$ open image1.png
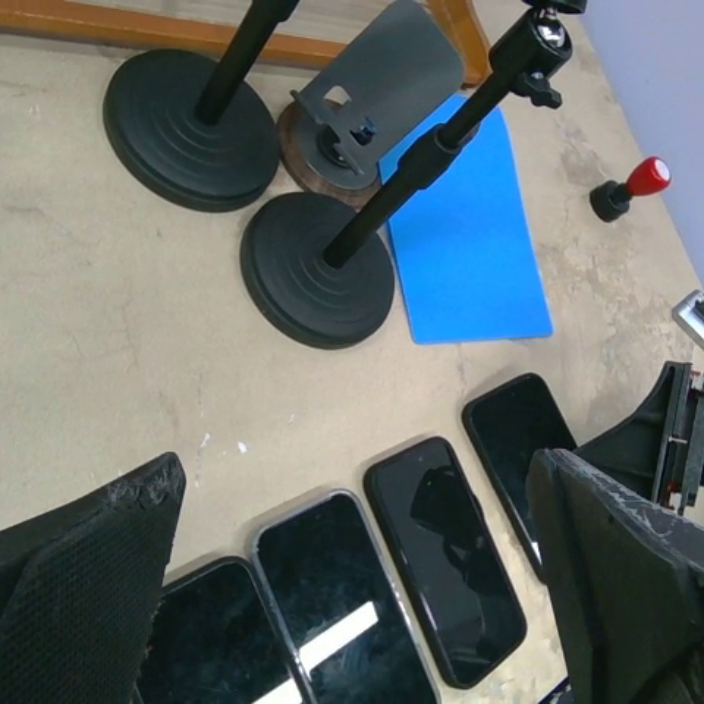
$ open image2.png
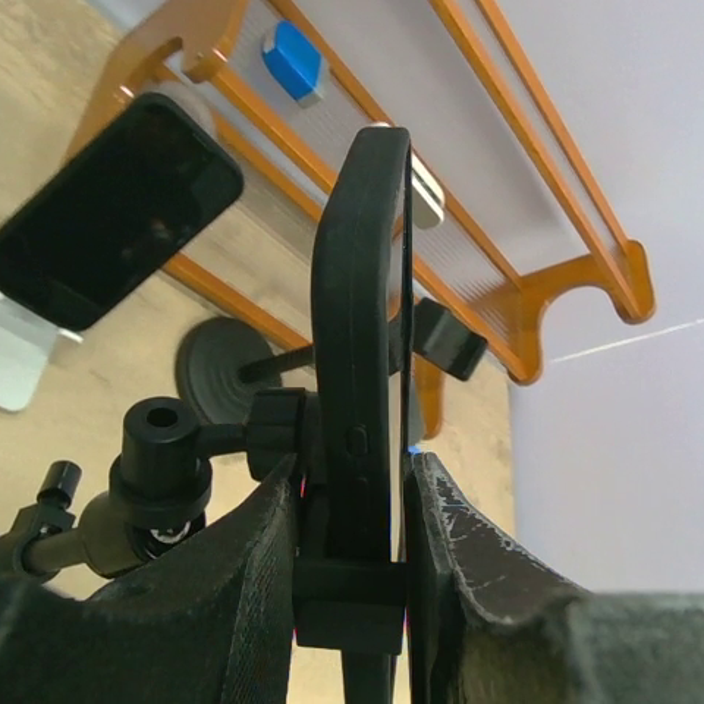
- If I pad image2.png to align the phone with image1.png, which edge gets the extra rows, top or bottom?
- Top.
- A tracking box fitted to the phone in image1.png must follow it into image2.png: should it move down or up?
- Up.
